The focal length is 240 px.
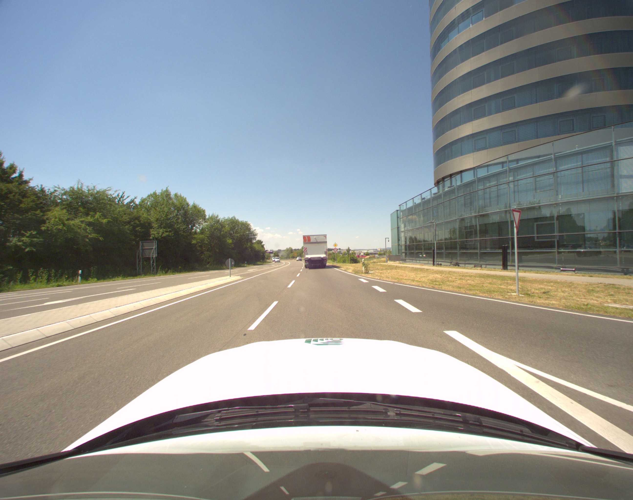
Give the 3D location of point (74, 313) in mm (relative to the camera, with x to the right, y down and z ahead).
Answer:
(-6046, 1568, 5802)

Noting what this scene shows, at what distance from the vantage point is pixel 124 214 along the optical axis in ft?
97.0

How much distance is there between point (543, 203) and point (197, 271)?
3751cm

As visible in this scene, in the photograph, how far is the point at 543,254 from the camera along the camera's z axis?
1765 cm

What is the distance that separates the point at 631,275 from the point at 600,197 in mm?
4950

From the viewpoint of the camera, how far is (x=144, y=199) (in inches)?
1401

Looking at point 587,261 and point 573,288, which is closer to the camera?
point 573,288

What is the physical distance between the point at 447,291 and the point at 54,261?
32385 mm

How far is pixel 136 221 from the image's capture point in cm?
2968

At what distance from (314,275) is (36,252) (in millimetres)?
24449

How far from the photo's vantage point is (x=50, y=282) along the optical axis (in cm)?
1886

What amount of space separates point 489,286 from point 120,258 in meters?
36.2

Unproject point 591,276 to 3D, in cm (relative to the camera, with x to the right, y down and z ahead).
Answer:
(1449, 149, 1269)

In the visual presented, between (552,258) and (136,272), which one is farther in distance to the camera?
(136,272)

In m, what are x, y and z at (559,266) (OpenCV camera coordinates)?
(17.02, 1.24, 16.93)

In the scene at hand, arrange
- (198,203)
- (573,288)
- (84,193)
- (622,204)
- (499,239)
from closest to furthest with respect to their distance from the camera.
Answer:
(573,288) < (622,204) < (499,239) < (84,193) < (198,203)

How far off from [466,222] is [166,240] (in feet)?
128

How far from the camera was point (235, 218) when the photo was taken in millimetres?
58605

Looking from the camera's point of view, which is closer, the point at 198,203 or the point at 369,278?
the point at 369,278

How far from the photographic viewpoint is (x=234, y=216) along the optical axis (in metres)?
58.4

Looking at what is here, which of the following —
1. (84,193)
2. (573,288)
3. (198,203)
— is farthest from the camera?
(198,203)

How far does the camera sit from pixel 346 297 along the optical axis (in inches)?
308

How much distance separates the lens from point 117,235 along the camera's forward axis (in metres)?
26.5
